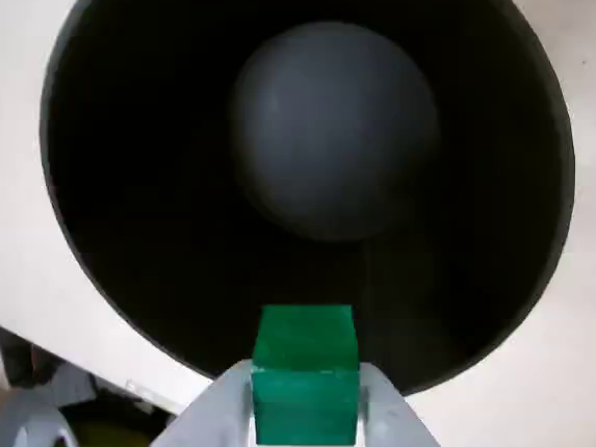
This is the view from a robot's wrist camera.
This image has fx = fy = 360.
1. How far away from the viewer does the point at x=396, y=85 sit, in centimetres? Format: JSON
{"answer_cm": 18.8}
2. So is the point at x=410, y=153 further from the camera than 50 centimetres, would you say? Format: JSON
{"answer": false}
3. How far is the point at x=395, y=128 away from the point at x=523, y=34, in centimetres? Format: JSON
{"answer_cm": 9.5}
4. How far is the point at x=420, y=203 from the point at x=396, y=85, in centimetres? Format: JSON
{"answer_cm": 6.3}
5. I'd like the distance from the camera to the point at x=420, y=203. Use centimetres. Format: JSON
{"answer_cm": 20.8}
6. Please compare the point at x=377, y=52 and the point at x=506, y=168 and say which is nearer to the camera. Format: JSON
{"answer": "point at x=506, y=168"}
